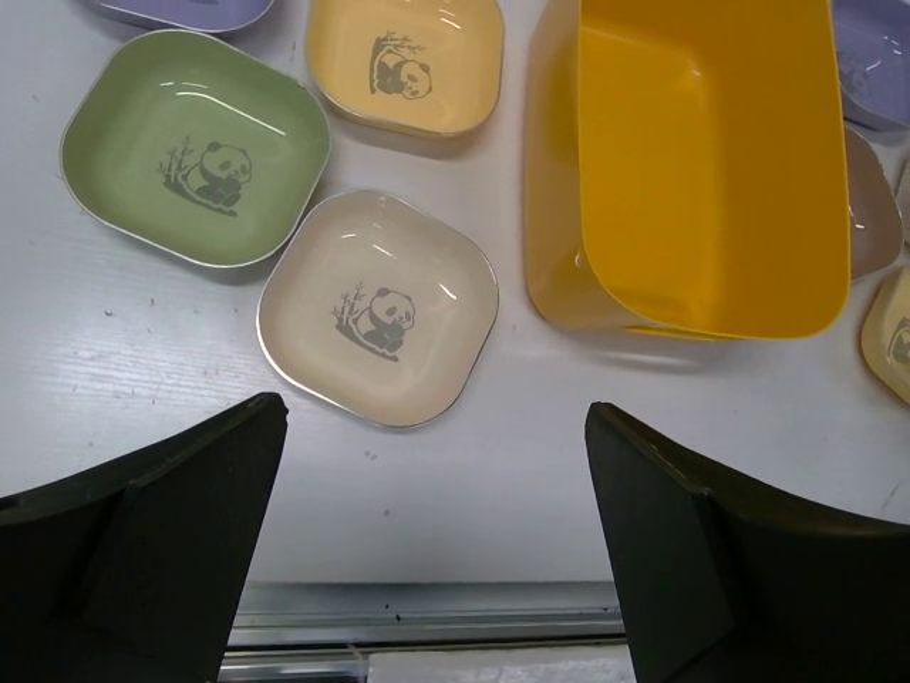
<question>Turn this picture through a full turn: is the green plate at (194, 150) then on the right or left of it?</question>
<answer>Left</answer>
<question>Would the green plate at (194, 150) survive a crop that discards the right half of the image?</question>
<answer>Yes</answer>
